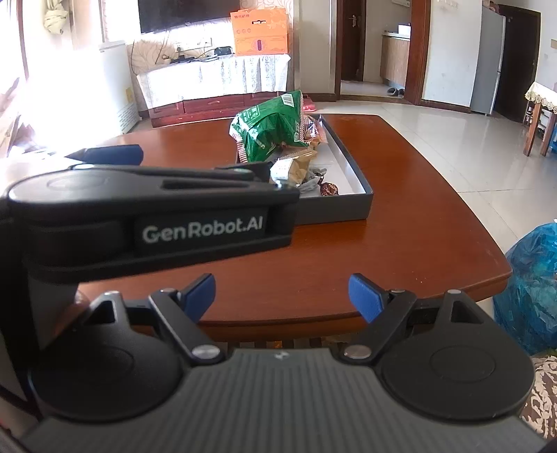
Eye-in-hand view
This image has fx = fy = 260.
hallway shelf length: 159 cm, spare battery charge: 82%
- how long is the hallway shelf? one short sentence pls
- The hallway shelf is 159 cm long.
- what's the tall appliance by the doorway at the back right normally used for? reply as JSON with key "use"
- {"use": "keeping food and drinks cold"}
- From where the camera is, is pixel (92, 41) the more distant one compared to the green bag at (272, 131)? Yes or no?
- Yes
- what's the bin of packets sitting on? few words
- a brown wooden table
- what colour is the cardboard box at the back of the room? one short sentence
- The cardboard box is orange.
